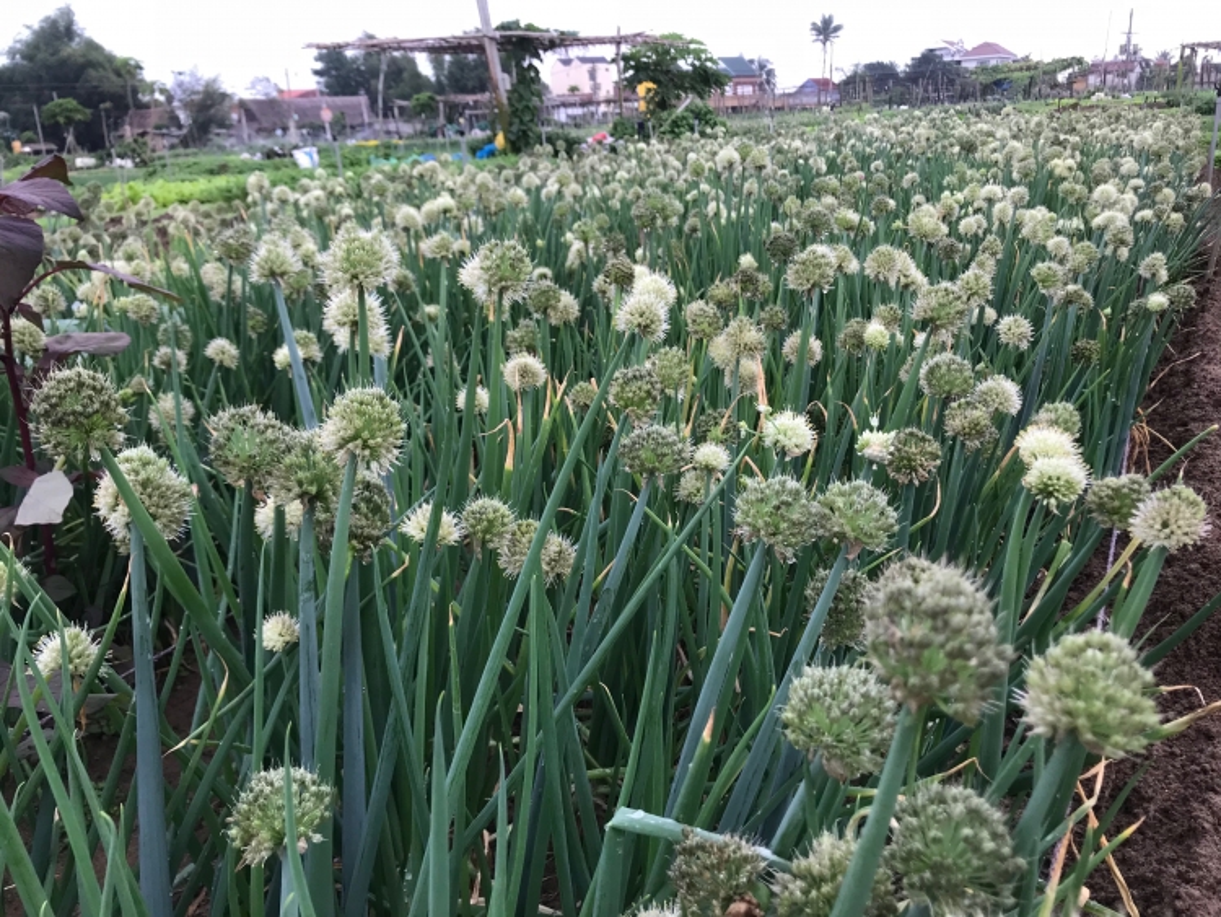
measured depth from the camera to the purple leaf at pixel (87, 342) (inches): 34.5
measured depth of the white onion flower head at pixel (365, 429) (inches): 28.1
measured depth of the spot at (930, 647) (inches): 25.1
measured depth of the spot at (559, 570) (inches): 30.9
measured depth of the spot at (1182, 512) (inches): 28.4
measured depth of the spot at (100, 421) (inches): 28.1
